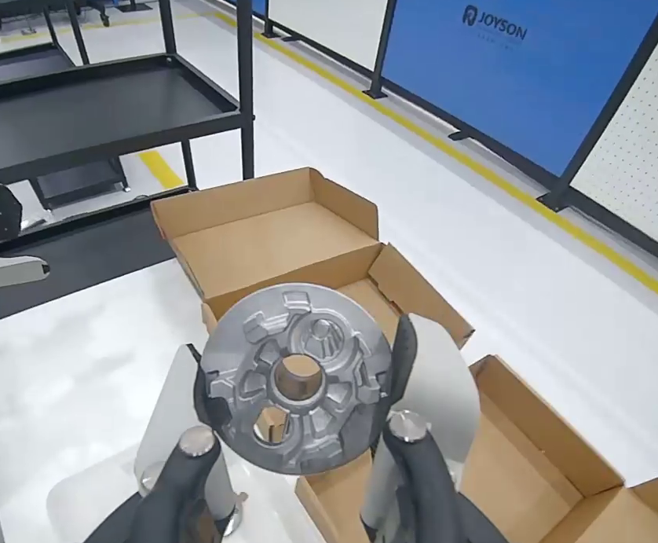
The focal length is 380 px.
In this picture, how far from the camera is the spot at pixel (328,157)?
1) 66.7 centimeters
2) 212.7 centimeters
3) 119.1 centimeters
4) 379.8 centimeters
2
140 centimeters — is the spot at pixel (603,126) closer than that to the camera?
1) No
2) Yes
1
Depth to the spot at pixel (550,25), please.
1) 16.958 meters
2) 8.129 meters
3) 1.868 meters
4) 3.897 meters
3
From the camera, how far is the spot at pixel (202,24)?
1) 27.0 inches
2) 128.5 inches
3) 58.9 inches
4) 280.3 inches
2
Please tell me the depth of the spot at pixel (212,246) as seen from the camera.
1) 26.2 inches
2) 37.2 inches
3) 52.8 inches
1
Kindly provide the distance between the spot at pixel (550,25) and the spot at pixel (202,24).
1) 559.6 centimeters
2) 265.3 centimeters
2
